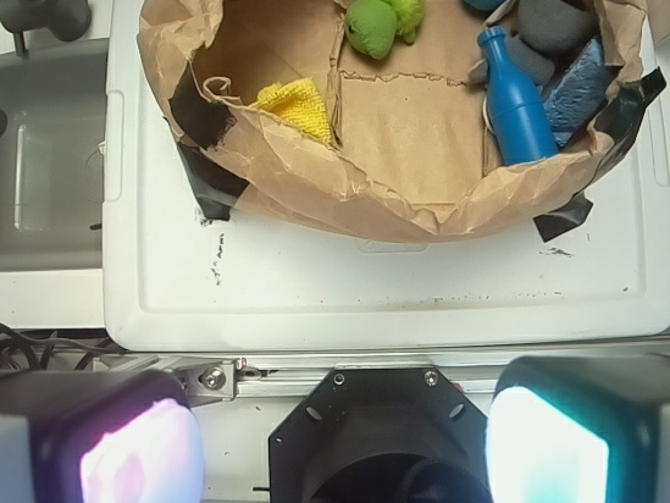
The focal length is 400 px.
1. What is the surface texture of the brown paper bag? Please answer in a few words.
Creased and wrinkled
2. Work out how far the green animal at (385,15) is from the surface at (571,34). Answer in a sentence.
A string stretched from the green animal at (385,15) to the surface at (571,34) would measure 116 mm.
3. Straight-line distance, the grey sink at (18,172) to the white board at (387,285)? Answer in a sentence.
Between the grey sink at (18,172) and the white board at (387,285), the distance is 326 mm.
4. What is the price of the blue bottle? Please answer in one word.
Unknown
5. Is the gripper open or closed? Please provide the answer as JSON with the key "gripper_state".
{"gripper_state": "open"}
